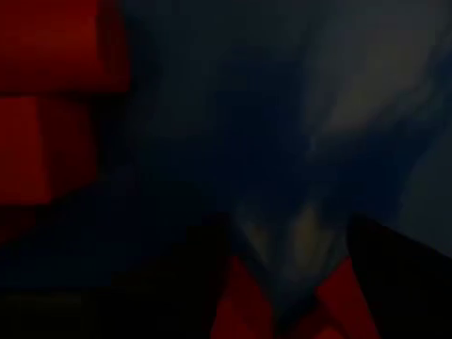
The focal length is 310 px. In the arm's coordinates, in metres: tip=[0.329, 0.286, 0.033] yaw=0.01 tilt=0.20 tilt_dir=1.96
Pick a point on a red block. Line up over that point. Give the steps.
Red block: at (28, 154)
Spot straight below the gripper: (292, 218)
Gap right in the image ≈ -0.068 m
Gap up in the image ≈ 0.029 m
Image right, in the arm's axes = (cos(yaw), sin(yaw)) = (cos(0.01), sin(0.01)) = (1.000, 0.010)
Image up, in the arm's axes = (-sin(yaw), cos(yaw)) = (-0.010, 1.000)
Move = gap right × image right + gap up × image up = -0.068 × (1.000, 0.010) + 0.029 × (-0.010, 1.000) = (-0.068, 0.028) m
Goal = tip + move = (0.329, 0.286) + (-0.068, 0.028) = (0.261, 0.314) m
Distance to move = √((-0.068)² + 0.028²) = 0.074 m
Already lined up (within 0.02 m)? 0.074 ≥ 0.02, so no
